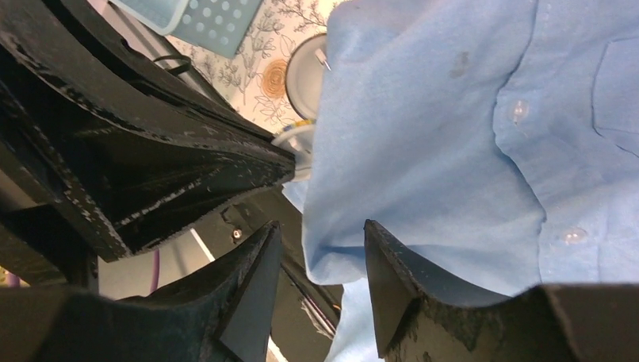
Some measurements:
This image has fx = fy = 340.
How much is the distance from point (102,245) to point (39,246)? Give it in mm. 23 millimetres
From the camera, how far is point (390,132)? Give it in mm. 147 millimetres
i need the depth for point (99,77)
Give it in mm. 91 millimetres
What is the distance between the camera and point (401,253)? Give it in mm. 102 millimetres
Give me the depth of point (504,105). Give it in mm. 169 millimetres
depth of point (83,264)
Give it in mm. 118 millimetres
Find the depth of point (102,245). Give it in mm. 122 millimetres
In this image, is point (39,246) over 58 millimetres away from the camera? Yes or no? yes
